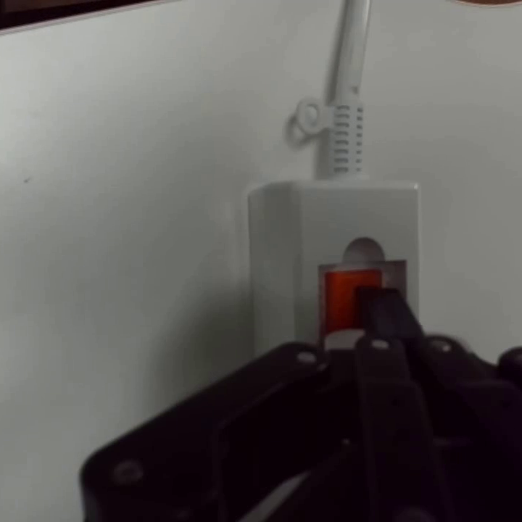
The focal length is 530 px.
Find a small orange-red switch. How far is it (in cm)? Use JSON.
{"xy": [341, 281], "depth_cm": 17.1}
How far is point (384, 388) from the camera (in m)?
0.102
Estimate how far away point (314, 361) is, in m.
0.119
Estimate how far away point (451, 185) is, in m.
0.234
